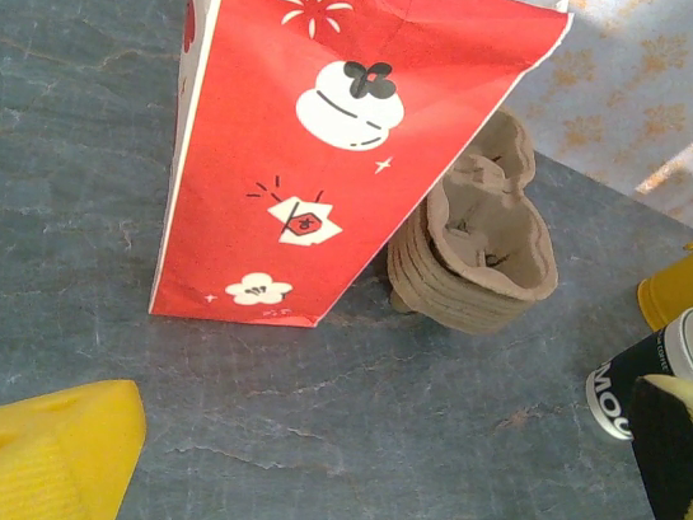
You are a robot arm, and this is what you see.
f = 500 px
<question>Robot, how far up or down in your own frame do you need to shift to line up with the red printed paper bag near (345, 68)?</question>
<answer>The red printed paper bag is 4.4 cm up.</answer>
<question>How far should the end effector advance along its axis to be level with the cup near (660, 354)?</question>
<answer>About 22.5 cm.</answer>
<question>how far left-right is the cup near (660, 354) relative to the hand</question>
<answer>I'd say 20.9 cm right.</answer>
<question>What's the forward offset of the red printed paper bag from the fingertips along the tool axis?</question>
<answer>Roughly 10.9 cm.</answer>
